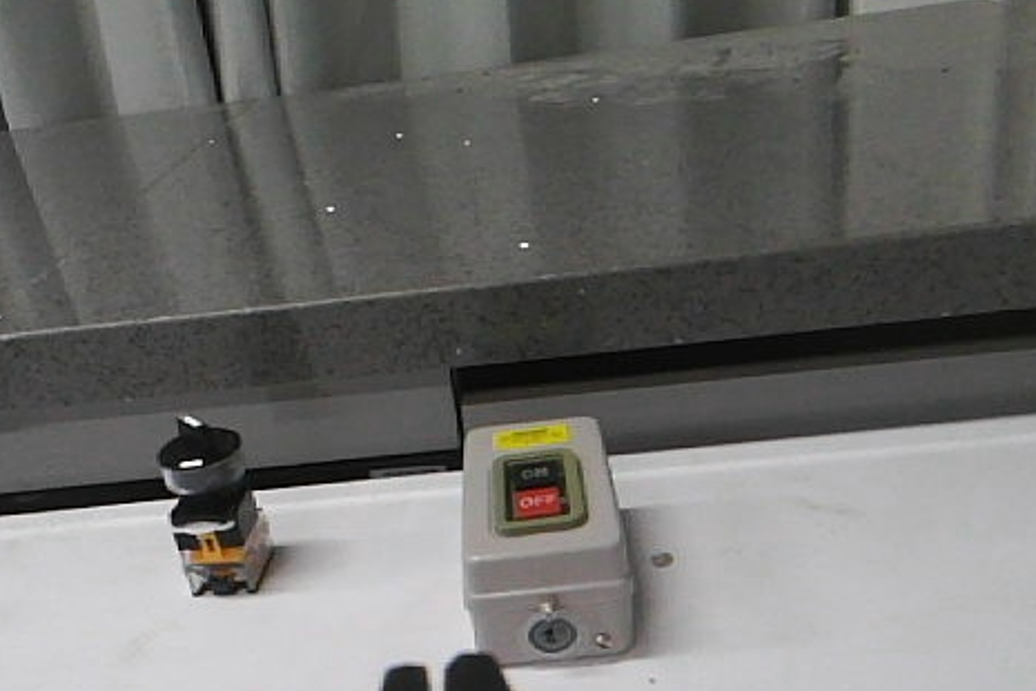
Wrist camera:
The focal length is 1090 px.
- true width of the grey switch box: 2.3 in
